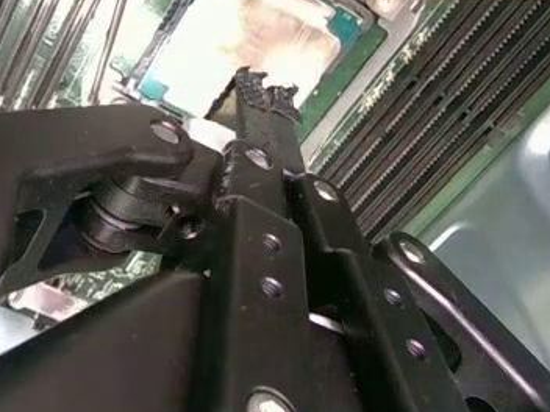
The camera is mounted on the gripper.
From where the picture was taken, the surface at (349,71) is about 0.186 m away.
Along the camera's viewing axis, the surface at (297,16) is 0.170 m out.
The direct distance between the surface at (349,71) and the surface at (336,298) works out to 0.102 m.
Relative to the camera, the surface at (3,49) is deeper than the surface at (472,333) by 0.063 m.
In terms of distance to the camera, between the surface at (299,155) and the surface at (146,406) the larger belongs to the surface at (299,155).
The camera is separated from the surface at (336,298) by 0.101 m.
